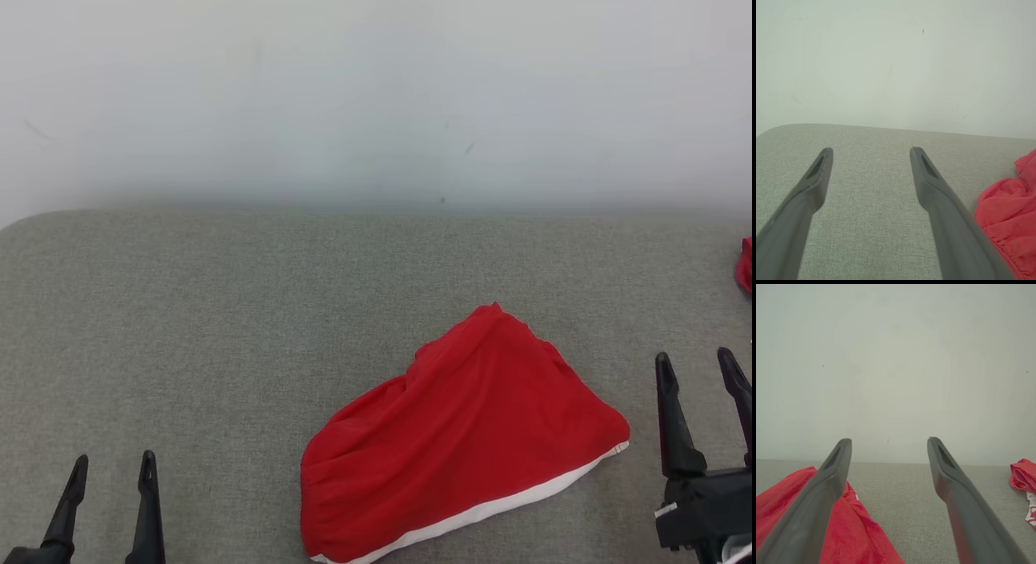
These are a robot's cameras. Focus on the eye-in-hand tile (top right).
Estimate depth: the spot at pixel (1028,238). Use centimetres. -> 19.3
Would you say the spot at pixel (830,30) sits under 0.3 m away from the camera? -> no
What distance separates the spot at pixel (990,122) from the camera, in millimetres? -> 719
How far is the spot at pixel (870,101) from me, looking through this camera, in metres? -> 0.655
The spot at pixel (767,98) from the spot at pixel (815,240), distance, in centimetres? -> 60.9
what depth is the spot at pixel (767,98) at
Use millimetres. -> 612
